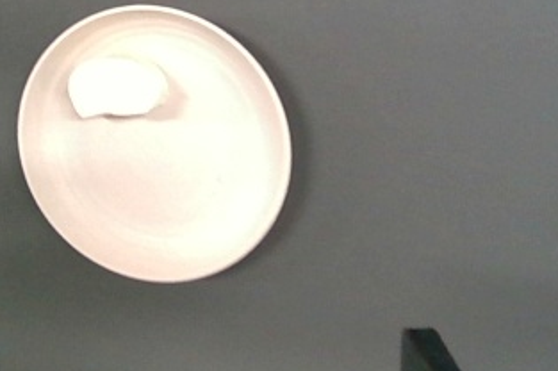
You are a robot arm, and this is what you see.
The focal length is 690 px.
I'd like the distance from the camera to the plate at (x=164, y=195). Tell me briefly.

From where the picture was taken, the plate at (x=164, y=195) is about 50.1 centimeters away.

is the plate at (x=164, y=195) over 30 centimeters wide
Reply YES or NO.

NO

